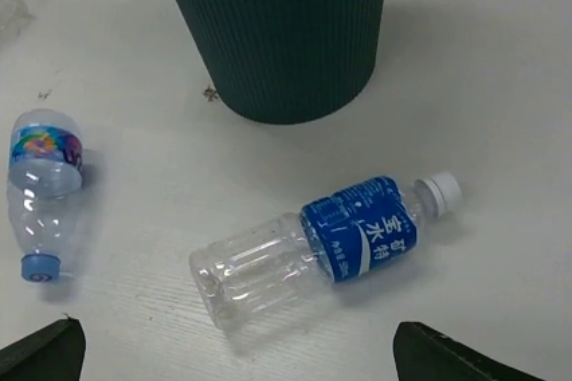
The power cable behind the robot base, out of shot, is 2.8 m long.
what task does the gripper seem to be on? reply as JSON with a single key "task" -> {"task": "picking up empty plastic bottles, likely to put in the container"}
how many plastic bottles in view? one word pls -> Two
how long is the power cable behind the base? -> The power cable is 2.8 m long.
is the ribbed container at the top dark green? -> Yes, the ribbed container is dark green.
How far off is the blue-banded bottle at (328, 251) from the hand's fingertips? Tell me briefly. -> Straight-line range from the fingertips to the blue-banded bottle at (328, 251): 9.2 inches.
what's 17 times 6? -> It's 102
